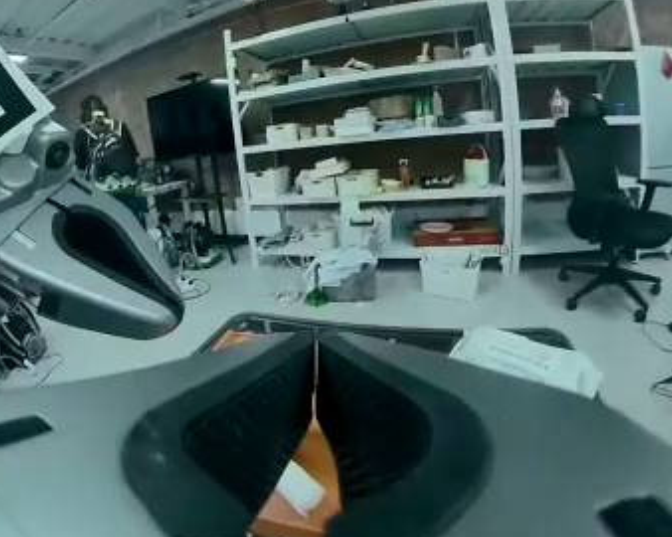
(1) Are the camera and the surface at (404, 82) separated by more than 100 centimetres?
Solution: Yep
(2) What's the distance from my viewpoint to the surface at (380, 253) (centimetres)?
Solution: Approximately 218.2 centimetres
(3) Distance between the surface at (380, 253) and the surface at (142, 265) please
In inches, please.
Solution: Approximately 81.5 inches
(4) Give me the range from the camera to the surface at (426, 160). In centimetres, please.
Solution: Approximately 236.2 centimetres
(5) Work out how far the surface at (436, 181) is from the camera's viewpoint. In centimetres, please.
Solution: Approximately 202.4 centimetres
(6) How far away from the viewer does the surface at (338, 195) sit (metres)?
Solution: Approximately 2.075 metres
